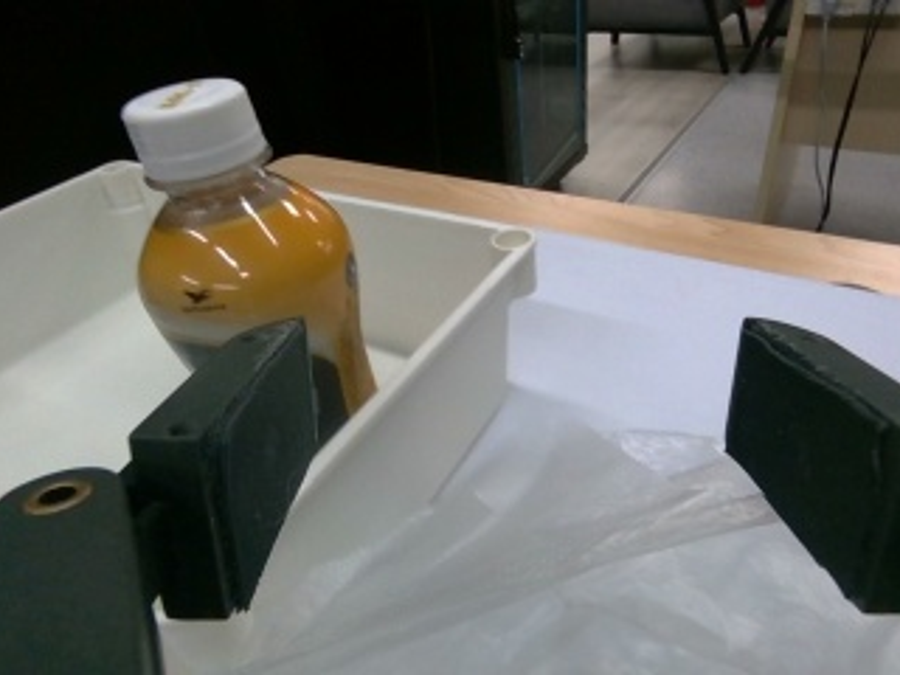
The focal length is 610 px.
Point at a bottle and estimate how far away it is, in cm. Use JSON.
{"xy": [237, 265], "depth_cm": 15.5}
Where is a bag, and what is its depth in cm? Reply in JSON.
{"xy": [625, 561], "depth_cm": 21.9}
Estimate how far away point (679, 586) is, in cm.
20.9
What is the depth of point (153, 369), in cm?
34.4
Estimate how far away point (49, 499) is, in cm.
6.4
